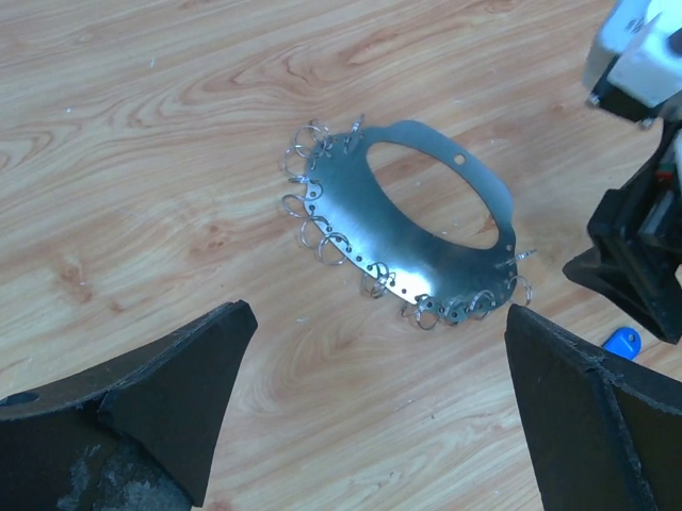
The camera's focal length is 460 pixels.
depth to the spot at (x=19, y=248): 30.6 cm.
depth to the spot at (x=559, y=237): 33.0 cm.
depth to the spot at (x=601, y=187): 33.9 cm.
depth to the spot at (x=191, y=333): 11.4 cm.
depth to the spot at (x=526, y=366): 12.5 cm.
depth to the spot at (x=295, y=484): 28.9 cm.
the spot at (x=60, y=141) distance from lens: 32.0 cm.
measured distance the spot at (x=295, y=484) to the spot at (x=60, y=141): 27.3 cm.
